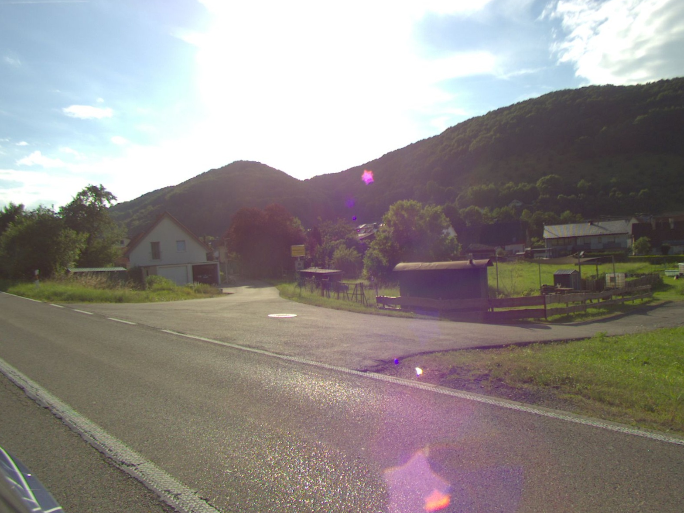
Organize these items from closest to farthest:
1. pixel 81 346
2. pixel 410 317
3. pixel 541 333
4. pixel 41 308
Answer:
pixel 81 346
pixel 541 333
pixel 410 317
pixel 41 308

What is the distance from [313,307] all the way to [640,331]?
35.3ft

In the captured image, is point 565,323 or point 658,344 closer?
point 658,344

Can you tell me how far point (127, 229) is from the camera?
3809 cm

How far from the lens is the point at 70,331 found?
960 centimetres

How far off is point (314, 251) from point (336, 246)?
10633 millimetres

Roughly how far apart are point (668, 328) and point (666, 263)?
211 ft

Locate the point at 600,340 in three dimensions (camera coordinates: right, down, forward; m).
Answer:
(5.86, 1.85, 9.59)

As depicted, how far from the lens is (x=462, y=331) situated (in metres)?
10.8

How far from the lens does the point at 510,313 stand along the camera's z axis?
1858 centimetres

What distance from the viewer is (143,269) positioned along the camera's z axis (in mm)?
45470

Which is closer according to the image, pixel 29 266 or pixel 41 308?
pixel 41 308

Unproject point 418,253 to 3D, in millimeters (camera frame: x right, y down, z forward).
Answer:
(7572, -327, 42280)

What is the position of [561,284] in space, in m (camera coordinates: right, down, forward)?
(16.41, 2.04, 31.72)

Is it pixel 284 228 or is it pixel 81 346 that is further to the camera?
pixel 284 228

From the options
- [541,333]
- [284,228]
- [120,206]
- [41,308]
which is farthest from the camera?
[284,228]

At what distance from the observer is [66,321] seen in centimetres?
1153

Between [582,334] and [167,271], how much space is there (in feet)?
128

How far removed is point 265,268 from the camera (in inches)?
2218

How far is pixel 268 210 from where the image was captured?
190 feet

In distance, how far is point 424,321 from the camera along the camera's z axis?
1311 centimetres

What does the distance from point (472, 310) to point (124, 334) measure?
38.4 ft

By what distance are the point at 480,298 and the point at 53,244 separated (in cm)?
2815
